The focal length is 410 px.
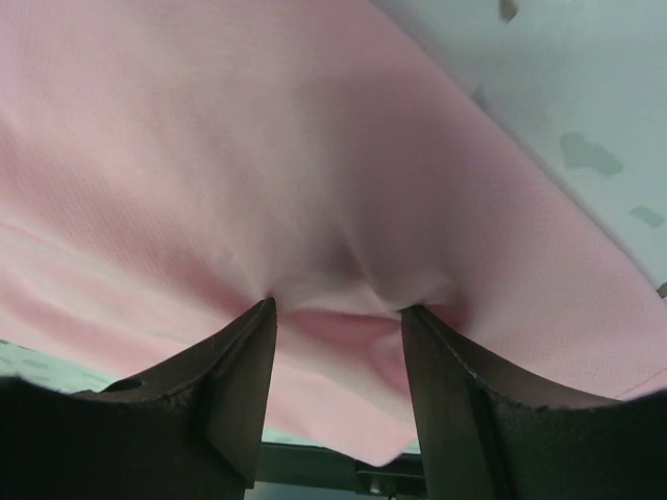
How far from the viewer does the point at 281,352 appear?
16.0 centimetres

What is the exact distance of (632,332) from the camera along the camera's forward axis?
5.28 inches

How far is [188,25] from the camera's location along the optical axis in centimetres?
8.2

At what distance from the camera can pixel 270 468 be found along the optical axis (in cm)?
36.3

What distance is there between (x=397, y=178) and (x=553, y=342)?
0.276 ft

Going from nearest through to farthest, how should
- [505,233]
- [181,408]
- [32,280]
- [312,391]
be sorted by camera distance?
1. [181,408]
2. [505,233]
3. [32,280]
4. [312,391]

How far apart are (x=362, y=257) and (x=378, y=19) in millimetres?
64

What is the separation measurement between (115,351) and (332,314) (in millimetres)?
121

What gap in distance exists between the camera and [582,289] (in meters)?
0.123

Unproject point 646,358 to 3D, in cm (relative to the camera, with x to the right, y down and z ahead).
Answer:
(10.7, 3.6, 14.2)

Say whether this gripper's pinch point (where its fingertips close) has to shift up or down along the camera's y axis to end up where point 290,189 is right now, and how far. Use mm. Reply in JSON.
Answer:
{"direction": "up", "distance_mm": 36}

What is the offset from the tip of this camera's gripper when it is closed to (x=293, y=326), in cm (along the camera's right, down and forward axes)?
(-1.6, 0.7, -0.1)

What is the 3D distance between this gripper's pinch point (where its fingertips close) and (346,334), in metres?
0.011

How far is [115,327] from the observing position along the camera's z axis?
180 mm

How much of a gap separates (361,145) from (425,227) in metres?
0.030

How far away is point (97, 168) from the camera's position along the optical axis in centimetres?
11.2

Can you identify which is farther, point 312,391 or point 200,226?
point 312,391

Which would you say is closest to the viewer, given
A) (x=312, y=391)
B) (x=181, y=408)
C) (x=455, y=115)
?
(x=181, y=408)

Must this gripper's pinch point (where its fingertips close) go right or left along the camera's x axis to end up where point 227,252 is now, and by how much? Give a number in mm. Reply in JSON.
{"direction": "left", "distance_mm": 35}

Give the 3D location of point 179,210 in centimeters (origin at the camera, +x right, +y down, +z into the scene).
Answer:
(-4.7, -1.3, 11.9)

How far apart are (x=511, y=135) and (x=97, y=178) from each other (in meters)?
0.109

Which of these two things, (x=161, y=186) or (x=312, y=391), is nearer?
(x=161, y=186)

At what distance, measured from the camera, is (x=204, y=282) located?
14.0 centimetres

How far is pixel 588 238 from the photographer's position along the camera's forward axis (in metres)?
0.110

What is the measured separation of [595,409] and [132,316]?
168 millimetres

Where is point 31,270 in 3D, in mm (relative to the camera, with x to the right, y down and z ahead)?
(-117, 5, 153)

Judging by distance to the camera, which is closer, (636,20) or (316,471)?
(636,20)
